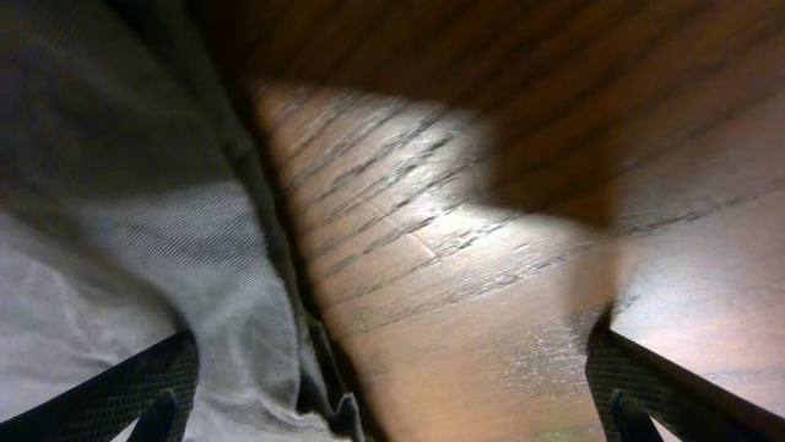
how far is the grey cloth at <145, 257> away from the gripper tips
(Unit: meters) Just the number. 0.060
